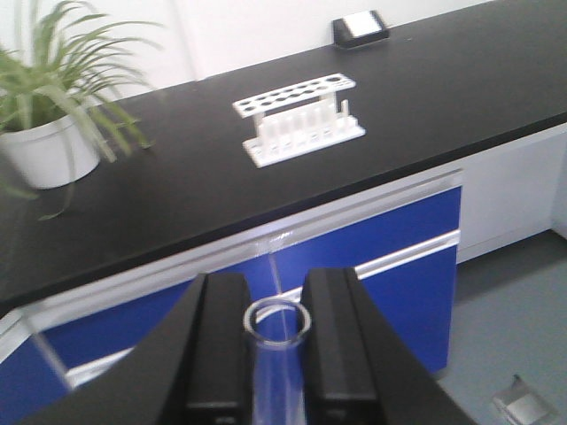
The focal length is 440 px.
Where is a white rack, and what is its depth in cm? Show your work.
Location: (299, 130)
Opposite edges: (290, 86), (310, 152)
Apparent size = sqrt((310 - 290)^2 + (152 - 86)^2) = 69 px
True size ≈ 13.1 cm
Distance = focal length * true size / apparent size = 440 * 13.1 / 69 = 83.5 cm
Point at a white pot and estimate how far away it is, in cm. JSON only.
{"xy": [36, 150], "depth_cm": 78.7}
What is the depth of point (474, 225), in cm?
148.9
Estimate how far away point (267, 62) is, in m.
1.297
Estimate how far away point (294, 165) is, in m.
0.776
